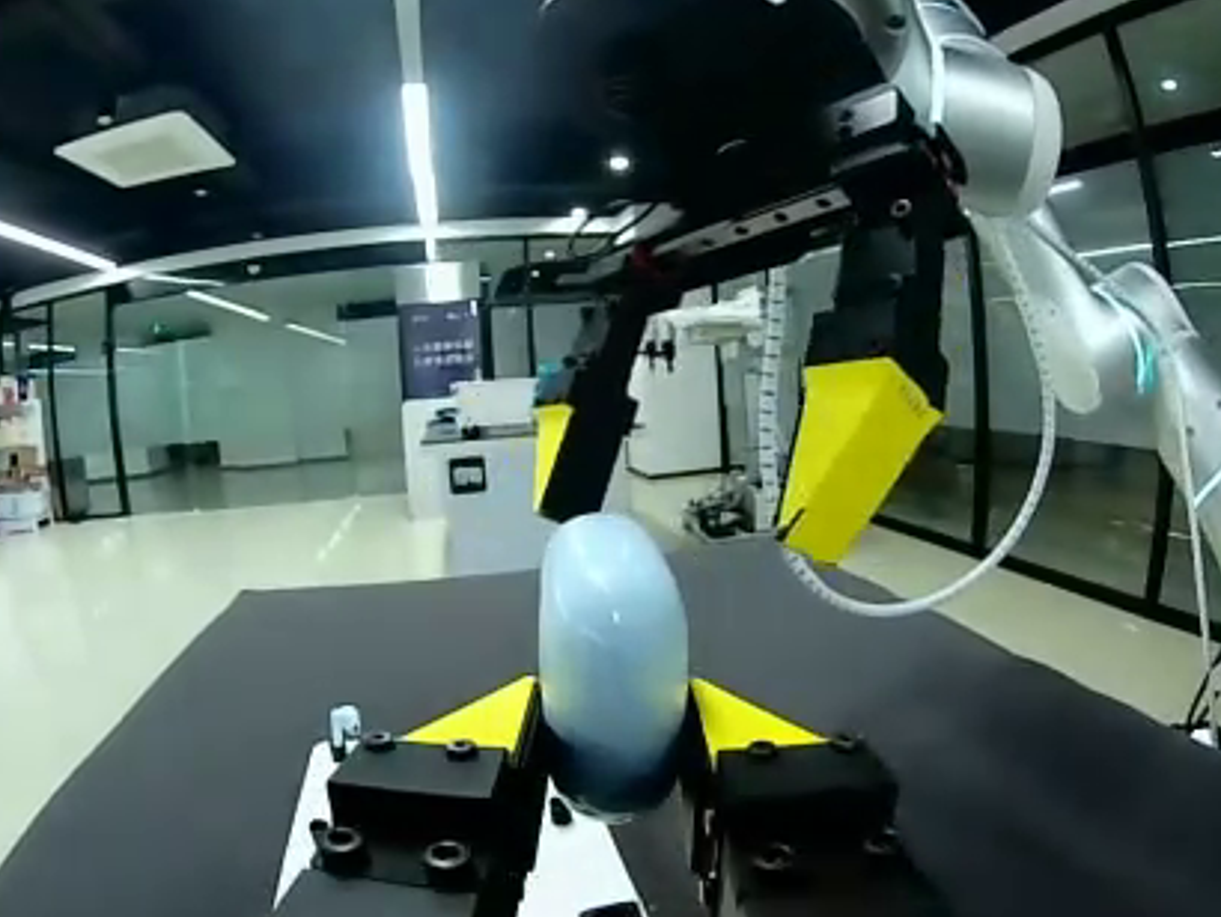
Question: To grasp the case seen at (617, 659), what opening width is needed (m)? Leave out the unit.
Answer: 0.024

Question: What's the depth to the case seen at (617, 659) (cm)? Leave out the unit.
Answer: 9.4

